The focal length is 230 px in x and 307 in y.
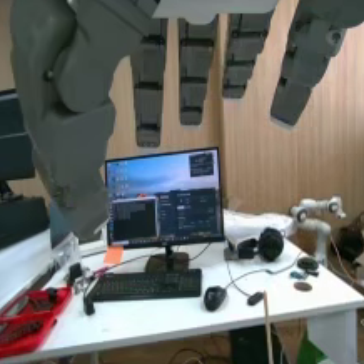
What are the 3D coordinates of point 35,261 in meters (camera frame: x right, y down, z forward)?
(-0.744, 0.304, 1.172)

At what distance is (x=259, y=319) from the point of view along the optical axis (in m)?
0.692

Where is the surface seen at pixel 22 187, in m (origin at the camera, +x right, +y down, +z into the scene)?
(-1.811, 0.049, 2.613)

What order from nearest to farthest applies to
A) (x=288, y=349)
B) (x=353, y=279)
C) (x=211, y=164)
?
(x=211, y=164) → (x=288, y=349) → (x=353, y=279)

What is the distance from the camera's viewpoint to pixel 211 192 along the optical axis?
1033 mm

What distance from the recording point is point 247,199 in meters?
2.543

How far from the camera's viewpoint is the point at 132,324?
0.724 metres

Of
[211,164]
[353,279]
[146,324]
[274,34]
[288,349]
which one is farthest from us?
[274,34]

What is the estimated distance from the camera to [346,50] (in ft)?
8.650

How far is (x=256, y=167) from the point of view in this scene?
2537 mm

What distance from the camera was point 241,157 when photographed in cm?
251.5

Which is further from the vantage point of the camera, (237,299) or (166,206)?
(166,206)

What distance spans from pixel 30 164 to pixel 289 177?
97.42 inches

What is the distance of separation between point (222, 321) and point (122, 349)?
1.354m

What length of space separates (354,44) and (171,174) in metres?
2.889

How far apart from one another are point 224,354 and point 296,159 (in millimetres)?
1823

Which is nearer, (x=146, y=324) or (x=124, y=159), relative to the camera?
(x=146, y=324)

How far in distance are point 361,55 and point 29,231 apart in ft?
11.551

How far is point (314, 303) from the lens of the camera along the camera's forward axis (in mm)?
721

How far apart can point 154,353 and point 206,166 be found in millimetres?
1233

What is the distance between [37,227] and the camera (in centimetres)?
119.4

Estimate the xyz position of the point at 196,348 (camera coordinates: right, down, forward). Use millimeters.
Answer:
(105, 918, 1673)

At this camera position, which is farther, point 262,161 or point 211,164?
point 262,161
